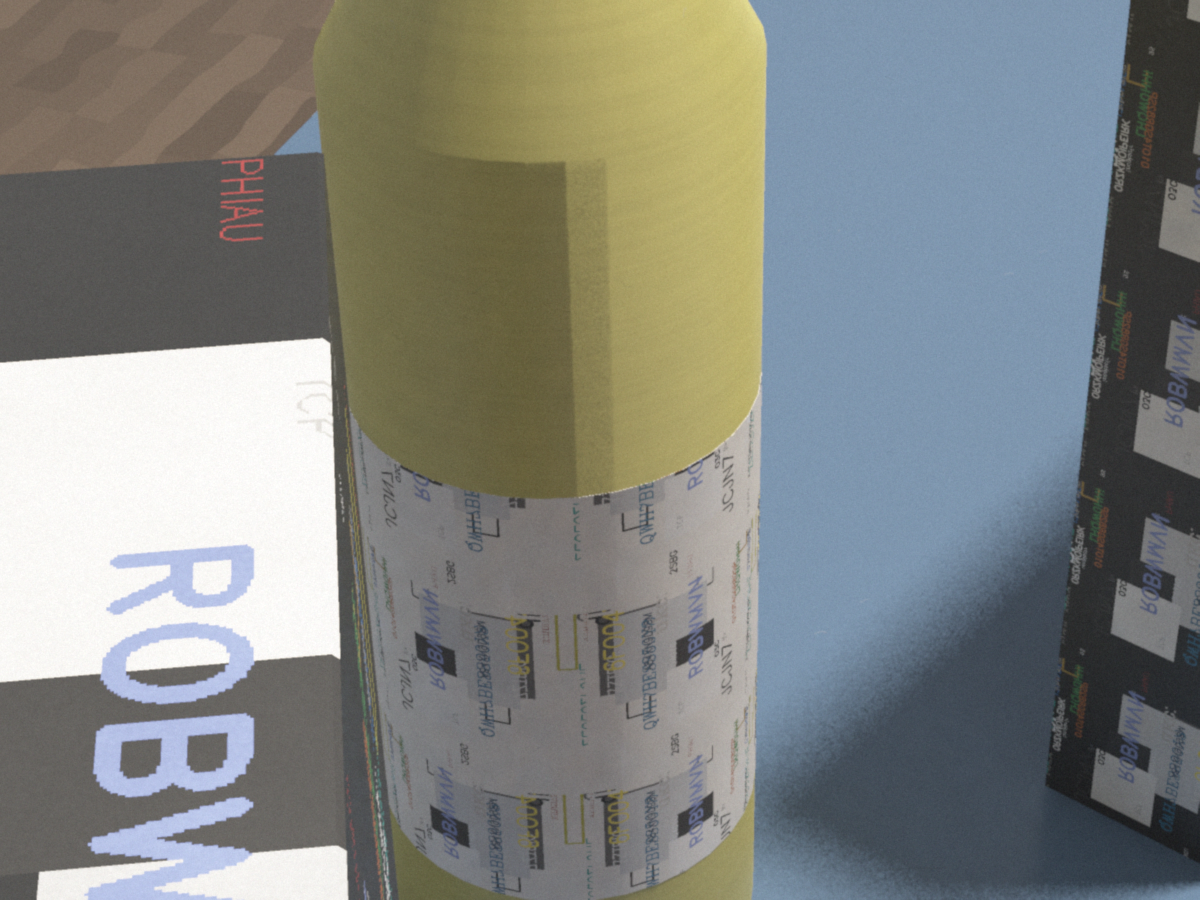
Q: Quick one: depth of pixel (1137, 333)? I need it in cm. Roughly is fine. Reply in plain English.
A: Roughly 58 cm.
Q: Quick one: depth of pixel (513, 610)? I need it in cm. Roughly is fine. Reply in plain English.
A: Roughly 54 cm.
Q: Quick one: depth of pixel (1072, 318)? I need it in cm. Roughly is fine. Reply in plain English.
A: Roughly 84 cm.
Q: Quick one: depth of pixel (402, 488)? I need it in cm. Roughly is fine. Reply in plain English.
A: Roughly 53 cm.
